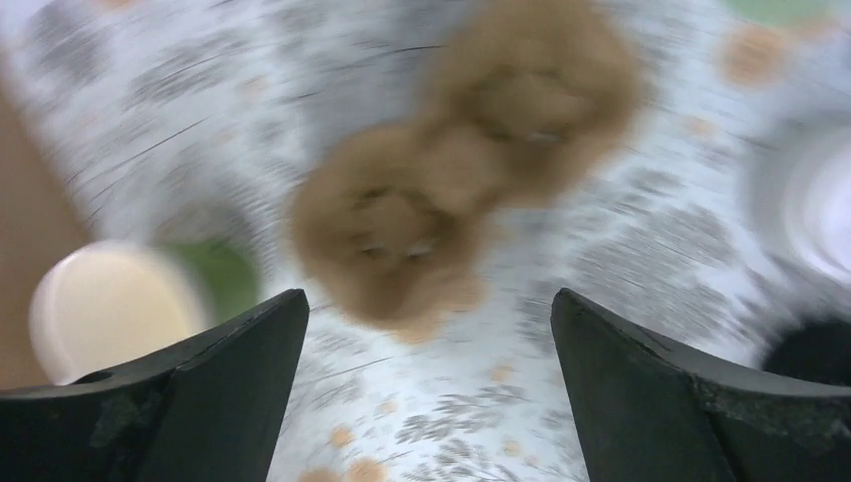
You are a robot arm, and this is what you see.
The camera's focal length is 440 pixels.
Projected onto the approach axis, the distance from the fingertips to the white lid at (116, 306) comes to 3.5 cm.
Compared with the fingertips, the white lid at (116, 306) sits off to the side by 16.0 cm to the left.
